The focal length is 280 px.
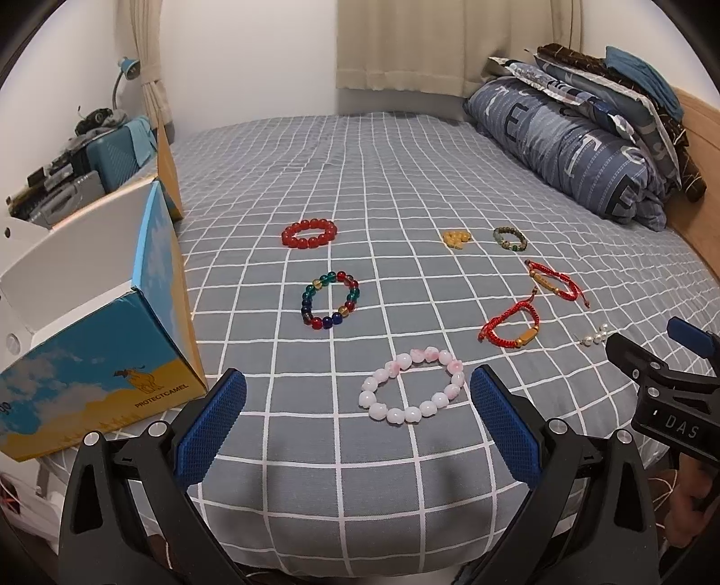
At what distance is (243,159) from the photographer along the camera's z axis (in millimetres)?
749

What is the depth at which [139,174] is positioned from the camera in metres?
0.75

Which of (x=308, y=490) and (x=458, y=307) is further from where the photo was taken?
(x=458, y=307)

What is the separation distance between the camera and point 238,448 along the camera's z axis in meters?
0.16

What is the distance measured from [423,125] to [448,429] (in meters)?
1.12

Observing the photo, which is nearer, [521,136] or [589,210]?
[589,210]

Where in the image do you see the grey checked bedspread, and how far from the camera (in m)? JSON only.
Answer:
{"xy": [360, 179], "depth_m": 0.561}

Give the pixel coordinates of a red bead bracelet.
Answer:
[310, 233]

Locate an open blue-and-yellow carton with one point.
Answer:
(90, 324)

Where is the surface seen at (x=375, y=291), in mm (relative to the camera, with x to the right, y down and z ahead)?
(17, -4, 280)

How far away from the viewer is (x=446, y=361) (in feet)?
0.68

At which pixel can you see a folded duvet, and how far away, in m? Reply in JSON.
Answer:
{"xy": [572, 149], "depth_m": 0.490}

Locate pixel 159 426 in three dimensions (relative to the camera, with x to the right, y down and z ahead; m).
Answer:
(-0.062, 0.041, 0.062)

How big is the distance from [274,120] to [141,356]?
46.97 inches

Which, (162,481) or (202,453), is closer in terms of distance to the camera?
(162,481)

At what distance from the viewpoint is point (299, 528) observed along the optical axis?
12.3 centimetres

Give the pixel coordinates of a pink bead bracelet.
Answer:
(412,383)

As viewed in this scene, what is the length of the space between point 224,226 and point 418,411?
1.264 feet

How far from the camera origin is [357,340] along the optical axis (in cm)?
23.6

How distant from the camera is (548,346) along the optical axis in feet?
0.73

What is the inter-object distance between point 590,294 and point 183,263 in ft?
1.81

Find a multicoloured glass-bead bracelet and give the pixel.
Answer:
(329, 300)

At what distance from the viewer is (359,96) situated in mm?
994
